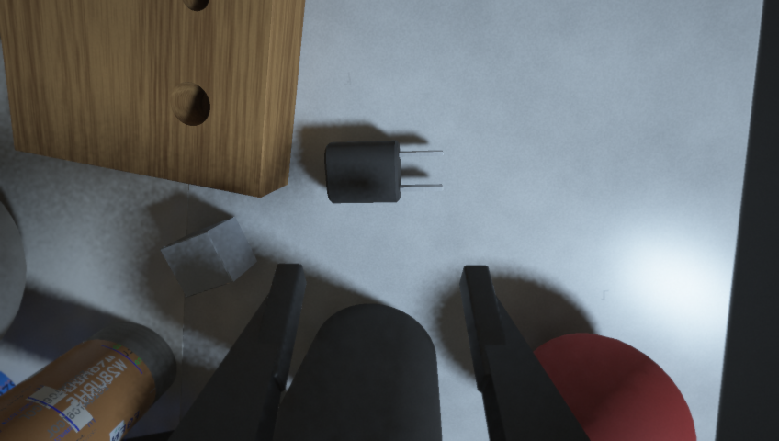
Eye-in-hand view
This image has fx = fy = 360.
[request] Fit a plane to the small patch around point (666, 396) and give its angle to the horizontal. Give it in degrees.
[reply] ~63°
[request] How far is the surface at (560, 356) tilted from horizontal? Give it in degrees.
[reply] ~90°
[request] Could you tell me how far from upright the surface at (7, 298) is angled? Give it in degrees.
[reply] ~21°
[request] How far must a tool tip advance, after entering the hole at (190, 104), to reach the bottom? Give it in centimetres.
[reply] ~1.8 centimetres
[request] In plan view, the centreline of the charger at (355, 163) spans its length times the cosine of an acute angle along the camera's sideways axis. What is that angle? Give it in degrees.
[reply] ~2°
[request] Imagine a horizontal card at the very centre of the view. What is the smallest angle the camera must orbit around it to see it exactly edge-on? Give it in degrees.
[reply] ~73°
